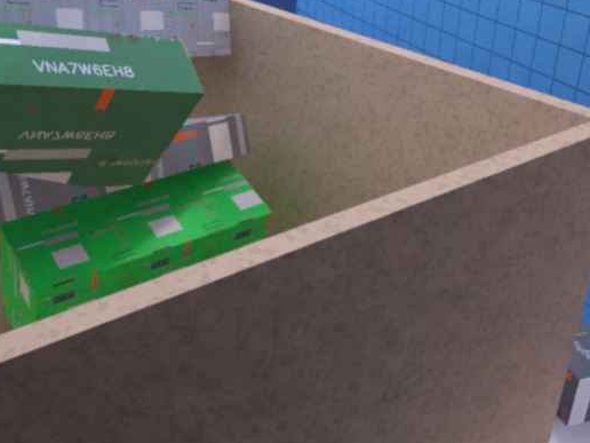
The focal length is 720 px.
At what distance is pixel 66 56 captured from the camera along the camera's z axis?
13.73 inches

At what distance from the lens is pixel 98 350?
8.04 inches

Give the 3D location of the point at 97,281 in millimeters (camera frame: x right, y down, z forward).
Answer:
(-126, 38, 461)

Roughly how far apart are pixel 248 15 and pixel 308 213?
0.160m

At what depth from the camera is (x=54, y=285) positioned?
44.1 cm

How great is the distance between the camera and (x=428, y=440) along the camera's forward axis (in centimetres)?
34.9

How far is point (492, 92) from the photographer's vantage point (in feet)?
1.295

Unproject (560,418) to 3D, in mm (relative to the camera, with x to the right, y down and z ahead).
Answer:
(176, 130, 477)

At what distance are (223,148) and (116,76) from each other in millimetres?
174

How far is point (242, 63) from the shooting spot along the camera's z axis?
58.5 centimetres

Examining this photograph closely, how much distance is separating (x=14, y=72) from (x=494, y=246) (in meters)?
0.228

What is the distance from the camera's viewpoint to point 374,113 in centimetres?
47.6

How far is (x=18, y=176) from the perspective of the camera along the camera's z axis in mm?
388

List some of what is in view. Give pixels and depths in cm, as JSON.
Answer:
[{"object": "box", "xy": [125, 239], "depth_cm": 47.8}]
